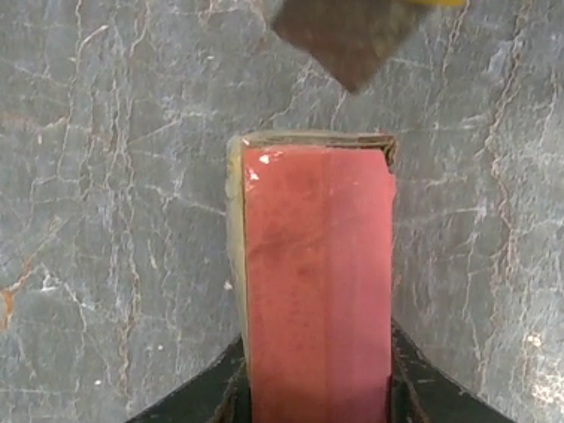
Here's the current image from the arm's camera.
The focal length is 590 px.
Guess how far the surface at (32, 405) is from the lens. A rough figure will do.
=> Somewhere near 22 cm.
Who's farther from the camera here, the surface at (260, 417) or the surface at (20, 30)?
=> The surface at (20, 30) is farther.
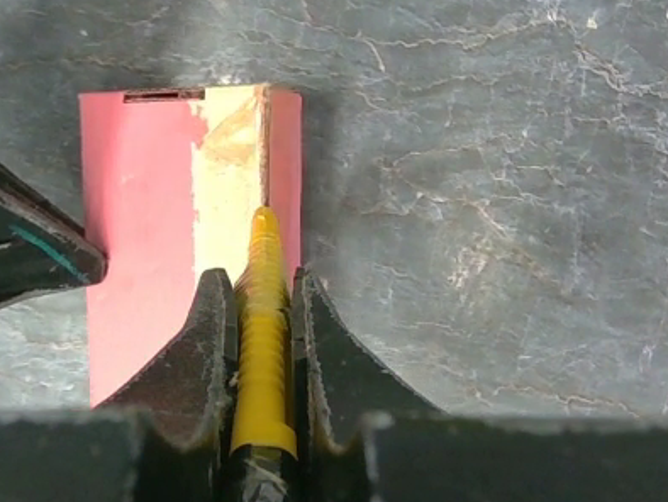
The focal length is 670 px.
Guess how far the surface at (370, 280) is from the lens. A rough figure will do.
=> Somewhere near 26 cm.
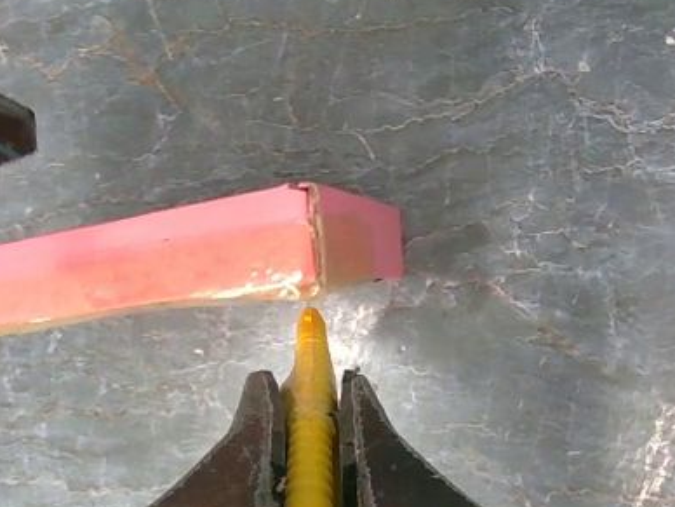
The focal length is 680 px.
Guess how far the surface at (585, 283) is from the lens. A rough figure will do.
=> Somewhere near 22 cm.
